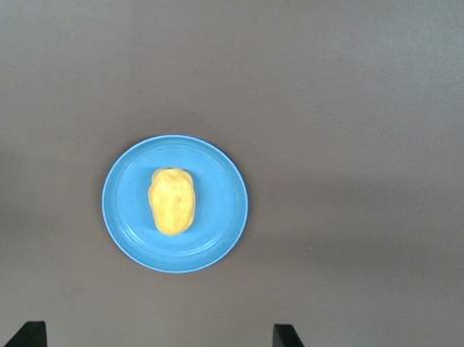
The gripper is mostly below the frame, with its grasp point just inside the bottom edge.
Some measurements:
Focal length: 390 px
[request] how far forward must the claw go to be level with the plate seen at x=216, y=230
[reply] 386 mm
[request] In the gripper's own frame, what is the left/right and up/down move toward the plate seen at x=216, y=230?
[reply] right: 54 mm, down: 39 mm
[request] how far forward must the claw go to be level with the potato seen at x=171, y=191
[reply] 330 mm
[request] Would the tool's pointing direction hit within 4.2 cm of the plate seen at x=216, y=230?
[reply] nope
